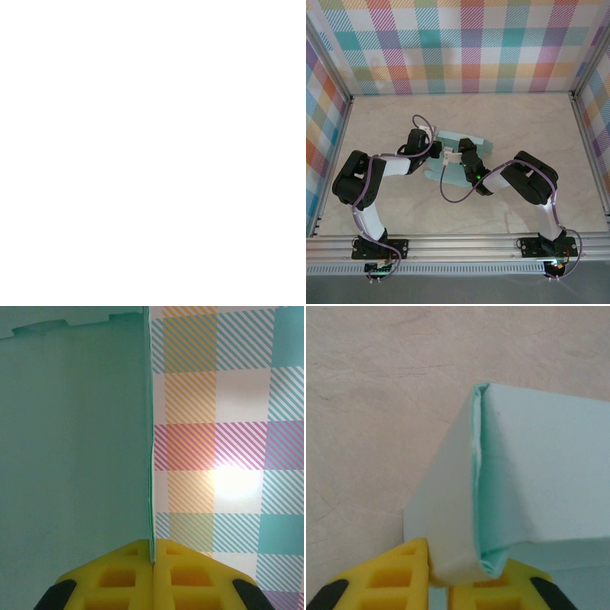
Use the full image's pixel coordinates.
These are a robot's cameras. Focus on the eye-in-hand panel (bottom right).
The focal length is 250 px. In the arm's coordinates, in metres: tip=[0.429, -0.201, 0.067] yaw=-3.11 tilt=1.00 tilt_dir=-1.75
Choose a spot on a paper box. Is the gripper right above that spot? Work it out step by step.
Paper box: pixel (553, 477)
Going straight down, the gripper lands at: (438, 552)
Error right in the image ≈ 0.012 m
Error up in the image ≈ 0.010 m
Image right, in the arm's axes = (cos(yaw), sin(yaw)) = (cos(-3.11), sin(-3.11)) = (-1.000, -0.032)
Image up, in the arm's axes = (-sin(yaw), cos(yaw)) = (0.032, -1.000)
Move = error right * image right + error up * image up = 0.012 * (-1.000, -0.032) + 0.010 * (0.032, -1.000) = (-0.012, -0.010) m
Target = tip + move = (0.429, -0.201) + (-0.012, -0.010) = (0.417, -0.211) m
Distance to move = sqrt((-0.012)^2 + (-0.010)^2) = 0.016 m
Lined up (within 0.02 m)? 0.016 < 0.02, so yes
